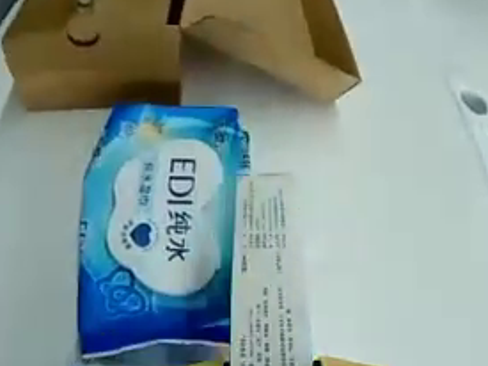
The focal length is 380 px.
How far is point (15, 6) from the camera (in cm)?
37.7
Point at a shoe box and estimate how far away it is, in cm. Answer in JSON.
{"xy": [169, 0], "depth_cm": 40.2}
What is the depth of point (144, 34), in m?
0.248
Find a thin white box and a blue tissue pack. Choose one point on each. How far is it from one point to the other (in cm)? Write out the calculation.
Thin white box: at (270, 302), depth ~ 12.7 cm
Blue tissue pack: at (162, 226), depth ~ 23.0 cm
Offset across the image ~ 7.2 cm
Depth offset = 23.0 - 12.7 = 10.3 cm
Total distance = sqrt(offset across the image**2 + depth offset**2) = sqrt(7.2**2 + 10.3**2) = 12.6 cm
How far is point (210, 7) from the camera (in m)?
0.284
